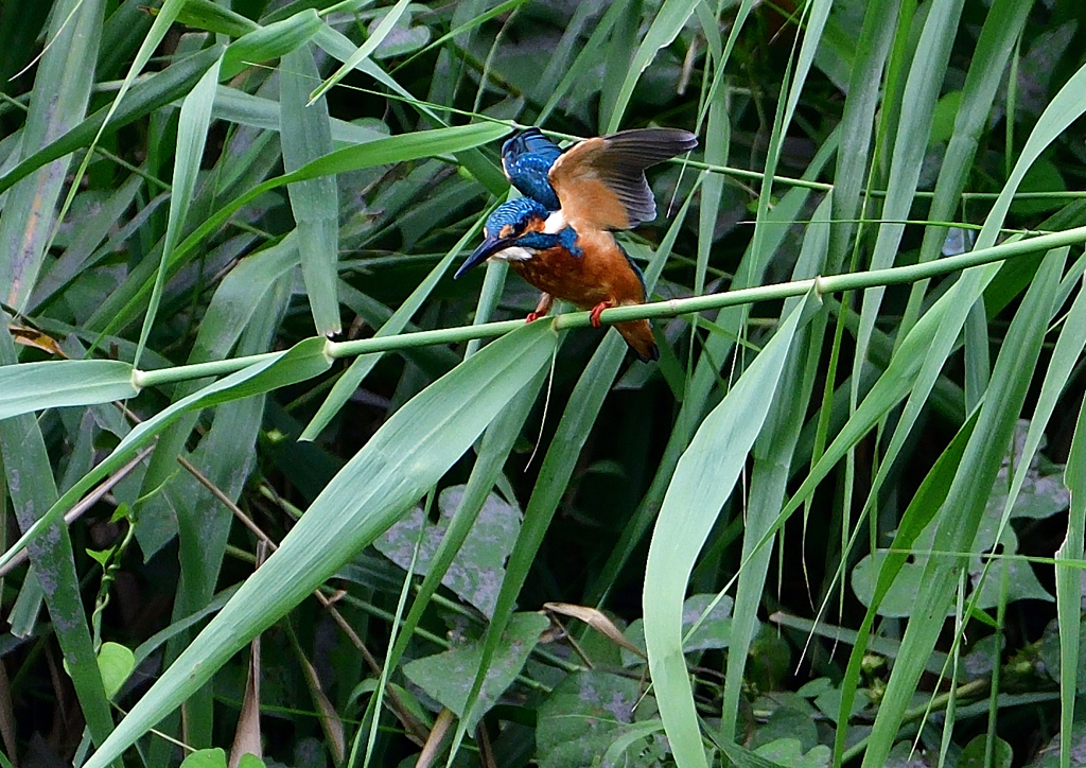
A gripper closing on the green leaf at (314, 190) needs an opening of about 3.3 centimeters.
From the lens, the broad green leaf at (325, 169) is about 106.7 centimeters away.
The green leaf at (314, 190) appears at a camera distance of 128.4 centimeters.
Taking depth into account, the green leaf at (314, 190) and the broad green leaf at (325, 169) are 22.0 centimeters apart.
